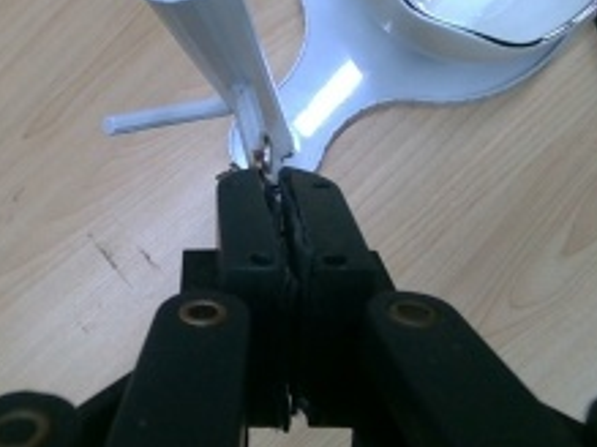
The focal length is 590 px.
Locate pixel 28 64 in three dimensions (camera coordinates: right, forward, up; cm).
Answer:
(-18.3, 37.4, 10.8)

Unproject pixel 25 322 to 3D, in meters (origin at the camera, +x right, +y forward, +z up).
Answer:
(-0.180, 0.374, -0.066)

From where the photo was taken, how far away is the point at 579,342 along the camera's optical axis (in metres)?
0.366

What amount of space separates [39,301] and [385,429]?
1.144 feet

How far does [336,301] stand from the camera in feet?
0.265

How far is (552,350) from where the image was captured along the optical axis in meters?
0.366

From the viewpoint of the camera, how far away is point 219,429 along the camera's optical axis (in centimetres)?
5.5

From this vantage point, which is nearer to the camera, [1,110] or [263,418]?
[263,418]

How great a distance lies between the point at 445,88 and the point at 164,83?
0.173 meters

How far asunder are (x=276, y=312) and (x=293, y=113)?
287 mm

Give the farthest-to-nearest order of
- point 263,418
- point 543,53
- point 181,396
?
point 543,53
point 263,418
point 181,396

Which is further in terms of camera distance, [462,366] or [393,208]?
[393,208]

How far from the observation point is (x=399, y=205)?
0.368 meters

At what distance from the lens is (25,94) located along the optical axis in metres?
0.374

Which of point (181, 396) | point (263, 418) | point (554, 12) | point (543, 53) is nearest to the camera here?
point (181, 396)

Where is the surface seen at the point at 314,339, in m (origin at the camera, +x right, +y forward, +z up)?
(0.002, 0.082, -0.016)

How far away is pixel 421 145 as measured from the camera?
1.208ft

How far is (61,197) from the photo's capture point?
1.225ft

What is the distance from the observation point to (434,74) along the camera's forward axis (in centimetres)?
35.6

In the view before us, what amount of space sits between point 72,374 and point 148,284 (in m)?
0.078

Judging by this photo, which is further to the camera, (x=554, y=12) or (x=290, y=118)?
(x=290, y=118)

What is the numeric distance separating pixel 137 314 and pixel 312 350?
0.310 metres

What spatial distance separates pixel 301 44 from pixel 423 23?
0.106m
